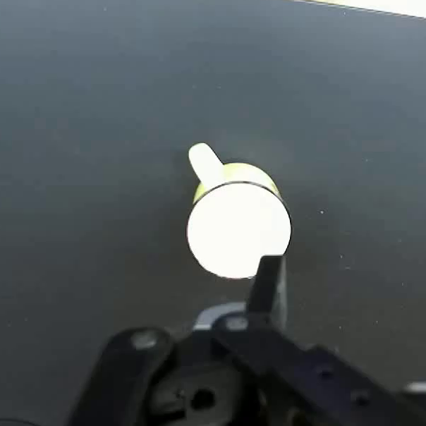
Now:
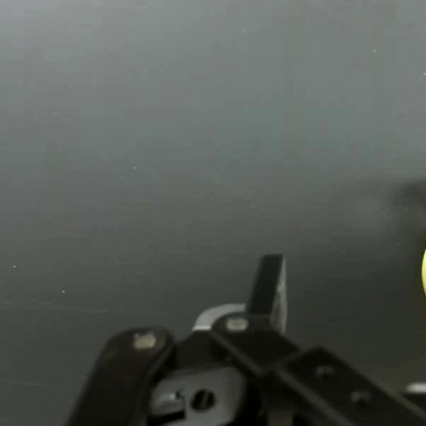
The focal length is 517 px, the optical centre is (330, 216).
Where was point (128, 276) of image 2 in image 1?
out of view
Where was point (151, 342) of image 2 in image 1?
on the gripper
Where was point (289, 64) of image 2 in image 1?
[104, 75]
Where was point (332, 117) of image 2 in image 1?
[134, 109]
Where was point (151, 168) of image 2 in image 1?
[11, 135]
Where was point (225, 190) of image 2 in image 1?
[64, 150]
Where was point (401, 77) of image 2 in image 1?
[177, 88]
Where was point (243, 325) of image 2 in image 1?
on the gripper
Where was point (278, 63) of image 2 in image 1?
[97, 74]
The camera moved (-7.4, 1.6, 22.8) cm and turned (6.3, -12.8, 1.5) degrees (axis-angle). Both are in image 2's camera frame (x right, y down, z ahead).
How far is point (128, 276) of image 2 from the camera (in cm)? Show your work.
In image 1: out of view, so can't triangulate
Depth ~ 32.5 cm
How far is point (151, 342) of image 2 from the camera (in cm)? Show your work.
In image 1: it moves with the camera, so can't triangulate
Depth ~ 10.5 cm
